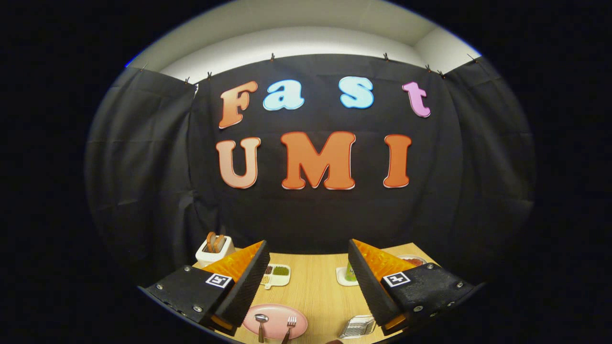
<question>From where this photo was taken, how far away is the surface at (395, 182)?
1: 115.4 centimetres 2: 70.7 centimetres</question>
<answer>2</answer>
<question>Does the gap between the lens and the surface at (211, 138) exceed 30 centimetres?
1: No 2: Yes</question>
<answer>2</answer>
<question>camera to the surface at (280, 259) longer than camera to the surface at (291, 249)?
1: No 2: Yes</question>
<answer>1</answer>
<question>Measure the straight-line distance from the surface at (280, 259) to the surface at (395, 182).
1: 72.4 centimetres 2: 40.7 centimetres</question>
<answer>1</answer>
